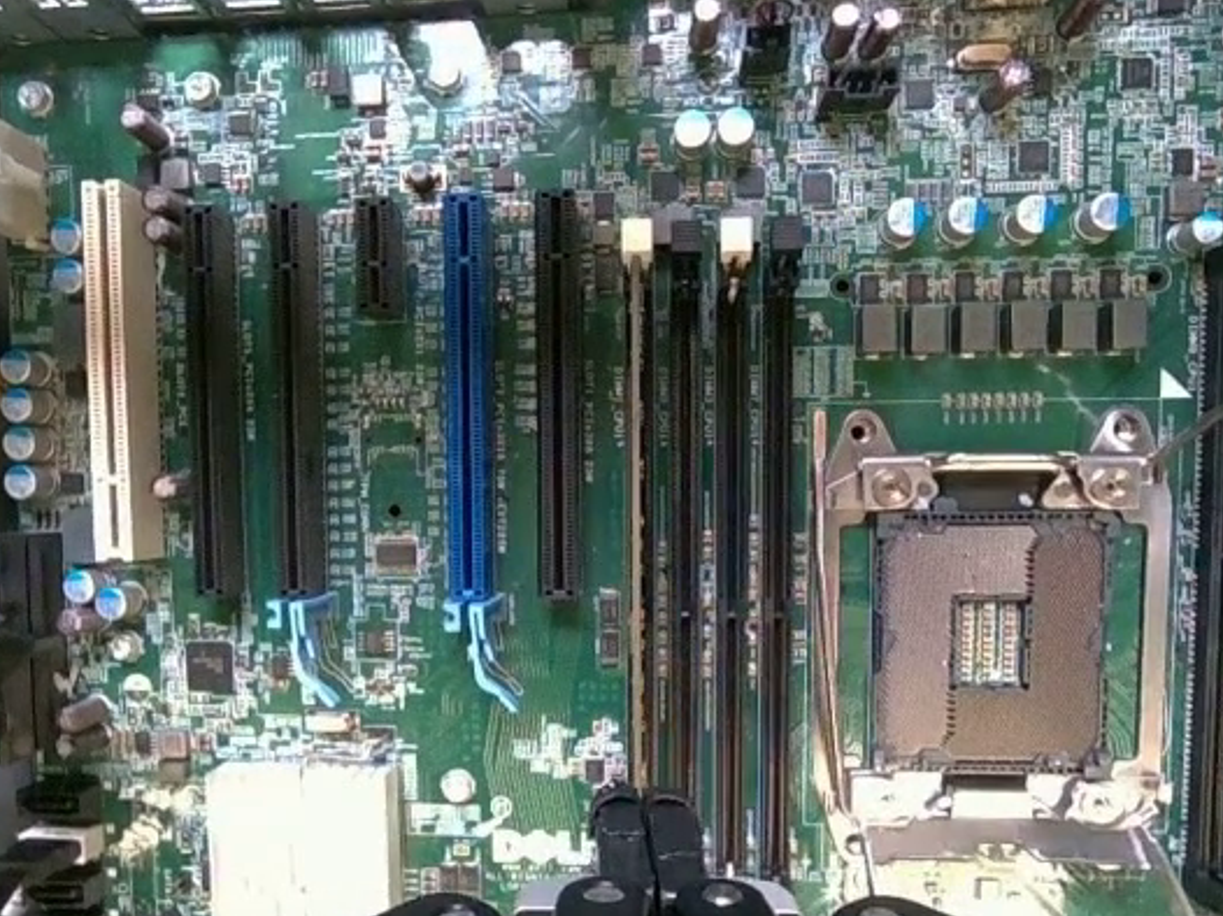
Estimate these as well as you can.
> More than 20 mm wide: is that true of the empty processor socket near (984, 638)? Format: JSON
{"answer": true}
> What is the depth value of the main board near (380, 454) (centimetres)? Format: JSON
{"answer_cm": 21.7}
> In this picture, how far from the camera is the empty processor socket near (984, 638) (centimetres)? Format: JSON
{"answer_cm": 20.4}
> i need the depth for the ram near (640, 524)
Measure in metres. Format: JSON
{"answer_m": 0.209}
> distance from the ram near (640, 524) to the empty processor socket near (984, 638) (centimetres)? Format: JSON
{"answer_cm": 8.1}
